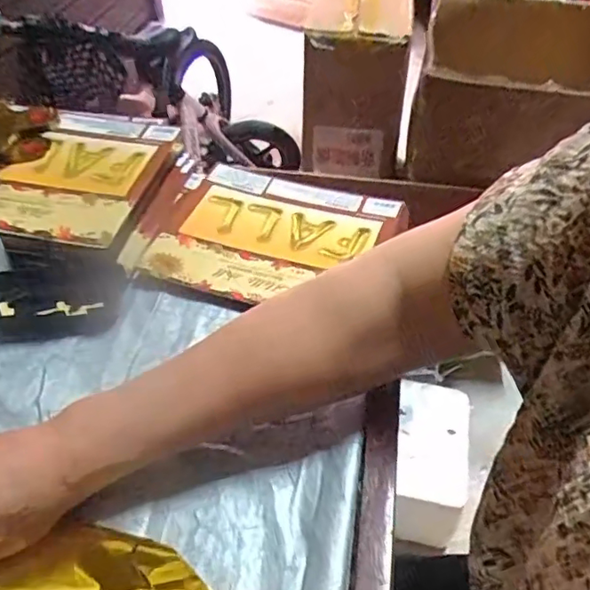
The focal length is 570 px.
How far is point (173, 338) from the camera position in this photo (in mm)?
442

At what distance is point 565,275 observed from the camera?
0.872 feet

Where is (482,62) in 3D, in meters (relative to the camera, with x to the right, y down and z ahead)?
(0.488, -0.604, 1.487)

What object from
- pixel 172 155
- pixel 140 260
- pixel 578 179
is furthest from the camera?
pixel 172 155

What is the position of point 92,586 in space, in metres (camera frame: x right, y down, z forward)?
(-0.111, 0.159, 0.313)

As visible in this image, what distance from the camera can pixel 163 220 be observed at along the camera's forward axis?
522 mm

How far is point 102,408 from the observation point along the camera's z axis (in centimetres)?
33.8

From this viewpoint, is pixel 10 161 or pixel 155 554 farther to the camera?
pixel 10 161

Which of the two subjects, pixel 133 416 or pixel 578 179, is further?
pixel 133 416

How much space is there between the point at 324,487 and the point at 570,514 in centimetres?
14.8

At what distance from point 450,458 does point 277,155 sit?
1073mm

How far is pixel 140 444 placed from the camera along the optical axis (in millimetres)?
326

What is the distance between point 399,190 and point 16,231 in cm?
106.8

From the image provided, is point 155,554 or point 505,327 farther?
point 155,554

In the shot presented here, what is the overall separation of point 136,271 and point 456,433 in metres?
0.743

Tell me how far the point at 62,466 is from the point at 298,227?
281 mm

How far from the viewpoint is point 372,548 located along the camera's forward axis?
315 millimetres

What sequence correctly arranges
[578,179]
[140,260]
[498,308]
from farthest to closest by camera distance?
[140,260], [498,308], [578,179]

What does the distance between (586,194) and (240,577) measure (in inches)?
10.42

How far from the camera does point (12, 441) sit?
1.080 feet

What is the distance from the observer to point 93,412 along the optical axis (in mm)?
338

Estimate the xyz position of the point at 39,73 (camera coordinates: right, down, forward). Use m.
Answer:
(-0.443, -0.385, 0.993)

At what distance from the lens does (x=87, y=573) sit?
318 millimetres
